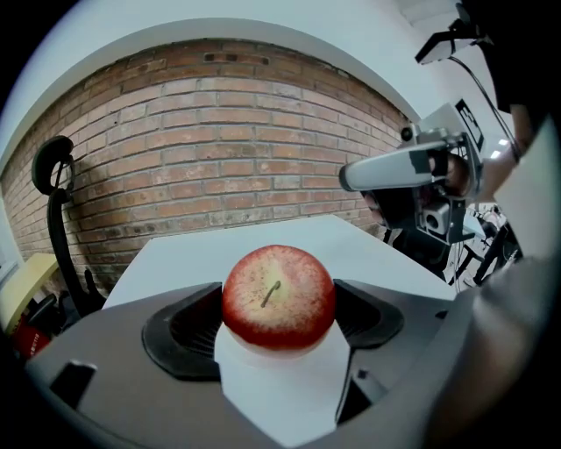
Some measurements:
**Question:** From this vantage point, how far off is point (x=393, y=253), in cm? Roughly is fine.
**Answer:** 33 centimetres.

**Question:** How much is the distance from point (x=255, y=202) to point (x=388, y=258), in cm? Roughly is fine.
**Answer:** 47 centimetres.

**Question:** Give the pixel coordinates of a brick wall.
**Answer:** (x=220, y=139)

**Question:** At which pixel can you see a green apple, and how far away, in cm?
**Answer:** Not in view.

